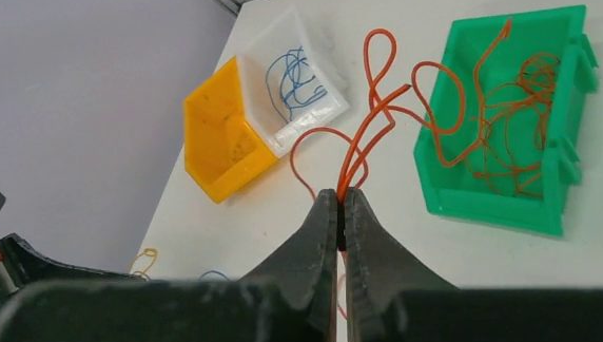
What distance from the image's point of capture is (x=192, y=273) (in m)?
0.689

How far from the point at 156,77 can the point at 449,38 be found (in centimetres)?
60.5

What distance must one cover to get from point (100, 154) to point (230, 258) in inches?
12.84

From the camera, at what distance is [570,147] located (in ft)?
1.071

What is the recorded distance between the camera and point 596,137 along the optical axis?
0.372 m

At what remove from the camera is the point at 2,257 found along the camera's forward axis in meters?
0.417

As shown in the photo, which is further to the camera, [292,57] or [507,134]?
[292,57]

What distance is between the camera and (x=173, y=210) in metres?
0.786

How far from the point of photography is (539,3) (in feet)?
1.495

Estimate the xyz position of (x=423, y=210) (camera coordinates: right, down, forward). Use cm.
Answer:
(12.7, 4.1, 46.6)

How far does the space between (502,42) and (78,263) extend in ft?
2.377

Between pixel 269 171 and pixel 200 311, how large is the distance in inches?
24.53

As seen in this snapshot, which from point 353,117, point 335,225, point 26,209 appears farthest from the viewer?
point 26,209

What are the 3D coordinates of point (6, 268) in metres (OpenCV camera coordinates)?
(-0.248, 0.081, 0.414)

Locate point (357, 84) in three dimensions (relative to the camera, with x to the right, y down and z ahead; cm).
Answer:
(7.6, -11.5, 59.9)

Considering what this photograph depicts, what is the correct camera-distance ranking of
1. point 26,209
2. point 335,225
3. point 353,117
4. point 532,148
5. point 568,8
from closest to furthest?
point 335,225 → point 568,8 → point 532,148 → point 353,117 → point 26,209

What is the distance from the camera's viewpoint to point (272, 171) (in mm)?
651

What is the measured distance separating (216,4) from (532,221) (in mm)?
788

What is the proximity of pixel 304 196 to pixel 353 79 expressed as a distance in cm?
17.1

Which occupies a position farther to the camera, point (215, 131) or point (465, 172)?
point (215, 131)

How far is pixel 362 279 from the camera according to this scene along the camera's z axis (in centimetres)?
7.7

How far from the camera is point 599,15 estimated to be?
40.6 cm

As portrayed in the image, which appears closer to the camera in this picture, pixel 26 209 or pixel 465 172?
pixel 465 172
